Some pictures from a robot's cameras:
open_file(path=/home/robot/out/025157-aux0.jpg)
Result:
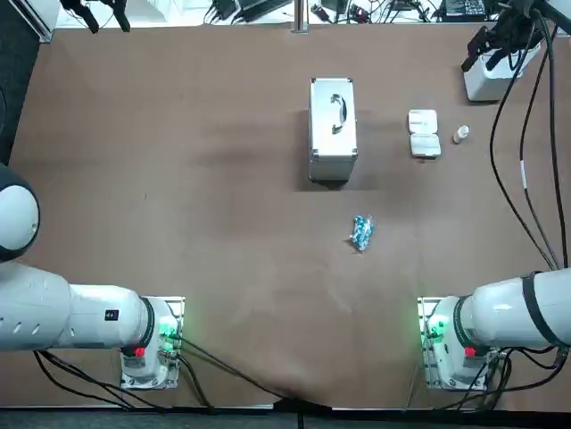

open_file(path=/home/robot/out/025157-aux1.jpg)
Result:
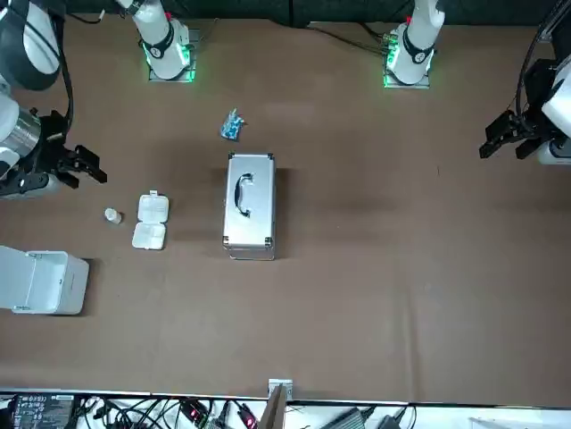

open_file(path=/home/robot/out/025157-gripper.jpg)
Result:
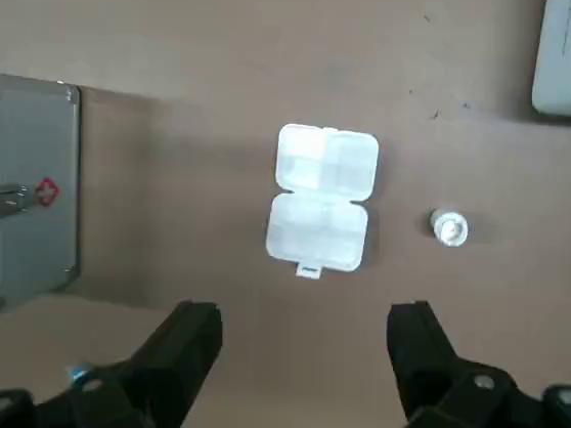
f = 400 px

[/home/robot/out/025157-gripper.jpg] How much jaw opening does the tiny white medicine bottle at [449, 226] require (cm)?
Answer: 3.8
